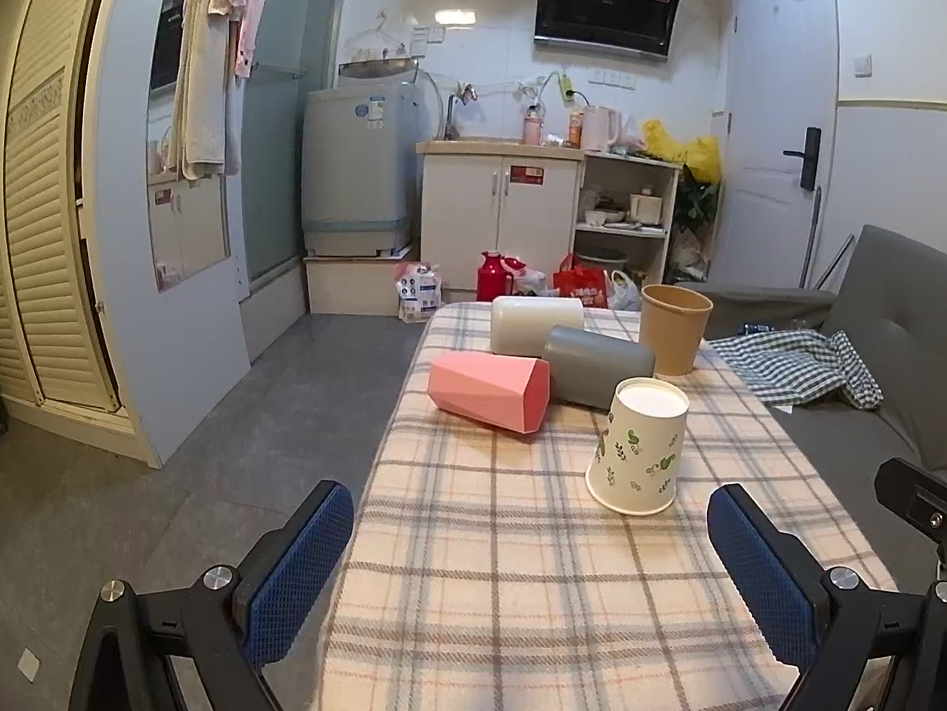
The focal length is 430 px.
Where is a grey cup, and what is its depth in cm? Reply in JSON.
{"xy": [589, 365], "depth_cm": 39.5}
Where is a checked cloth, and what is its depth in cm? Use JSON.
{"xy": [511, 629], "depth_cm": 20.8}
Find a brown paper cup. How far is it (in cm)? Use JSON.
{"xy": [676, 314], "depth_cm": 46.5}
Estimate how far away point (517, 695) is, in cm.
17.0
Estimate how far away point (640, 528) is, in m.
0.29
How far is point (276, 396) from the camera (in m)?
1.29
